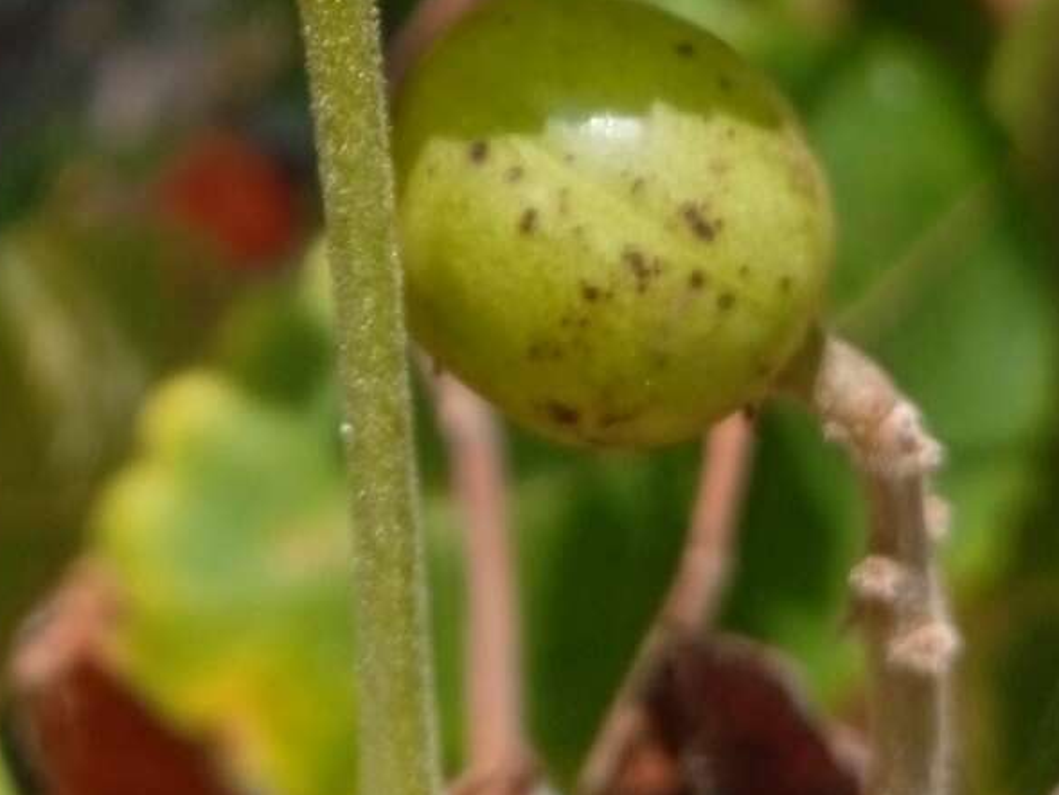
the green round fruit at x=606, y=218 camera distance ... 18.1 cm
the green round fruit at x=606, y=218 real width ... 2.0 cm
